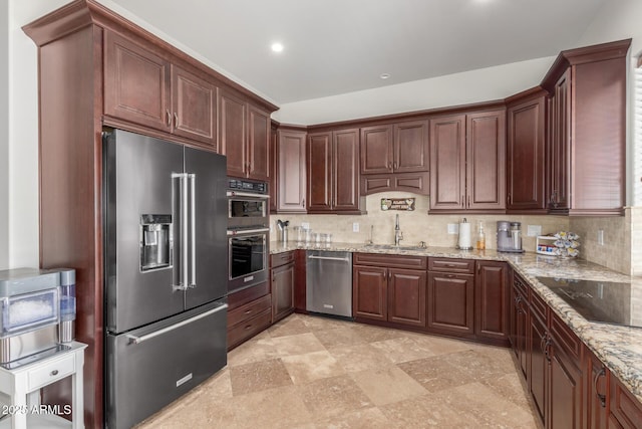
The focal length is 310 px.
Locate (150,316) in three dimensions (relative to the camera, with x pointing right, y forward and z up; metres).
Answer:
(-1.10, 2.01, -0.66)

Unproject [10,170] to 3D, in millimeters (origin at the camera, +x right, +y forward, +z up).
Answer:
(-2030, 2035, 289)

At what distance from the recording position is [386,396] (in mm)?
2273

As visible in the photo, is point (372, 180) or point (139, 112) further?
point (372, 180)

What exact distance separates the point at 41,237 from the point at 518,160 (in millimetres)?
3997

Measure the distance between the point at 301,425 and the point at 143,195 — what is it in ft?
5.79

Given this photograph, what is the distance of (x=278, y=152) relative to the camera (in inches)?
162

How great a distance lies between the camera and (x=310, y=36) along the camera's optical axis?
9.09ft

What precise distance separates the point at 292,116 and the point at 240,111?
169 cm

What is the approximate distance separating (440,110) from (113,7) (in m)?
3.15

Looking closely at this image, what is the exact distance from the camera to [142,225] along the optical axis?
78.4 inches

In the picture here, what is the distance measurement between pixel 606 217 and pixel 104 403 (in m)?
3.57

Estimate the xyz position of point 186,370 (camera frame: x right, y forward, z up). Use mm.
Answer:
(-965, 2227, -1112)

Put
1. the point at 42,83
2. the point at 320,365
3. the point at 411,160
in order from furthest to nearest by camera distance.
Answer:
the point at 411,160 → the point at 320,365 → the point at 42,83

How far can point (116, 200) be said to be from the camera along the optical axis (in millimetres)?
1840

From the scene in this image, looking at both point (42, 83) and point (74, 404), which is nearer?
point (74, 404)

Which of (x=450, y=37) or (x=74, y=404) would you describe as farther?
(x=450, y=37)

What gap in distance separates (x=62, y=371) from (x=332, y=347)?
2.12 meters

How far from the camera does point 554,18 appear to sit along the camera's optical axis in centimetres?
250

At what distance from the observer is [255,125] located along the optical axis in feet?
10.6

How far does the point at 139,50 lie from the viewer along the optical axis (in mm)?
2045

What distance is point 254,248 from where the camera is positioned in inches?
125

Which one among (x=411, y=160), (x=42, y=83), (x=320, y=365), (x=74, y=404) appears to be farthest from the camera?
(x=411, y=160)
